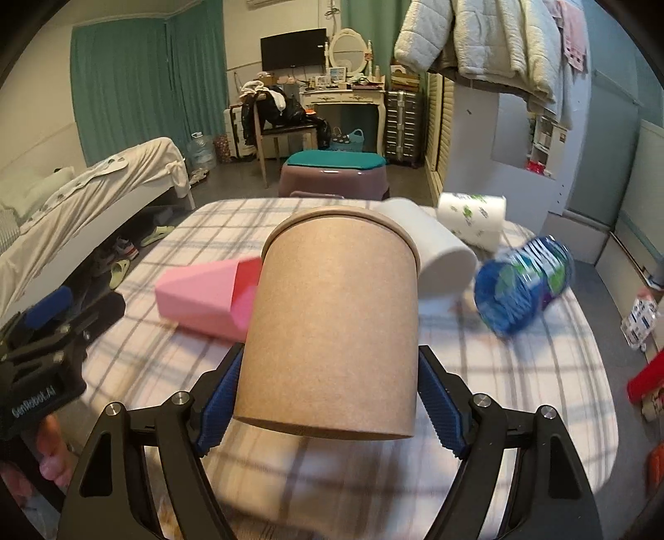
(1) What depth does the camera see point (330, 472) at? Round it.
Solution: Roughly 12 cm
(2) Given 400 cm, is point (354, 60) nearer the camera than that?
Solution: Yes
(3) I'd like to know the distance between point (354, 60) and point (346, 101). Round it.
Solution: Roughly 57 cm
